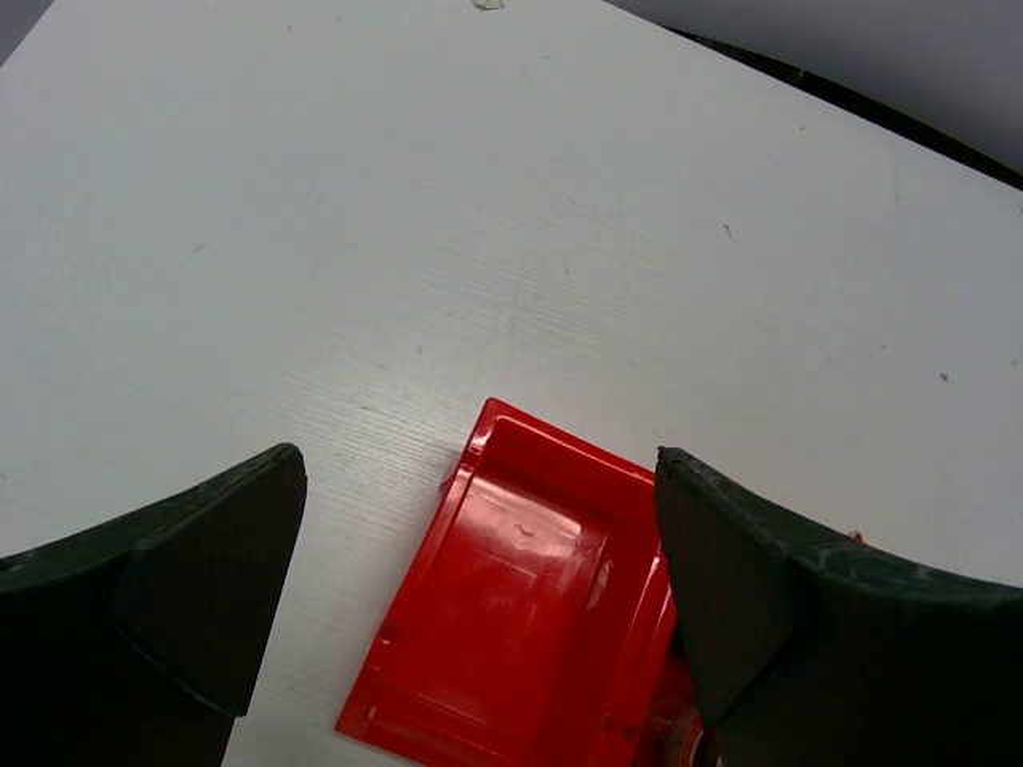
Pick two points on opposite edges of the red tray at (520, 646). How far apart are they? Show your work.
True size: about 12.9 cm
Opposite edges: (413, 563), (658, 673)
Size in pixels = sqrt((658 - 413)^2 + (673 - 563)^2) = 269 px
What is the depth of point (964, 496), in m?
0.46
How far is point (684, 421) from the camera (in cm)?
43.0
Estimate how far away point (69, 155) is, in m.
0.40
